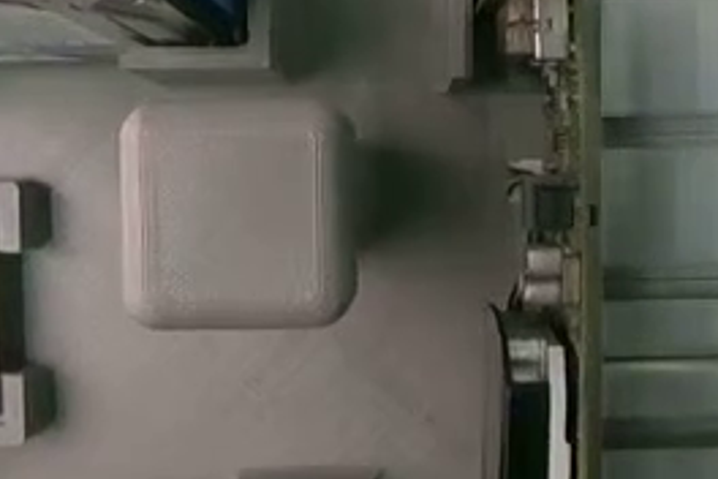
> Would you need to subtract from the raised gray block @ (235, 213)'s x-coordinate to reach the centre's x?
no
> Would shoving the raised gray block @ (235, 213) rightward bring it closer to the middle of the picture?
yes
